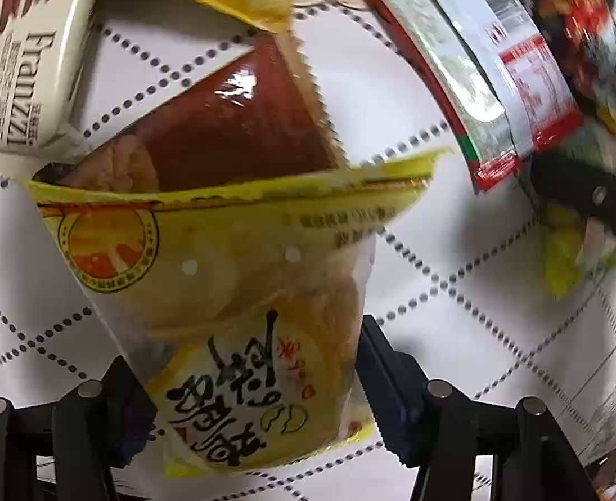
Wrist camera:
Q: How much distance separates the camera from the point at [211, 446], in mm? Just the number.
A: 82
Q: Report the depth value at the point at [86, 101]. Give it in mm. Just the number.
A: 99
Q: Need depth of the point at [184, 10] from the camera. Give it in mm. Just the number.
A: 98
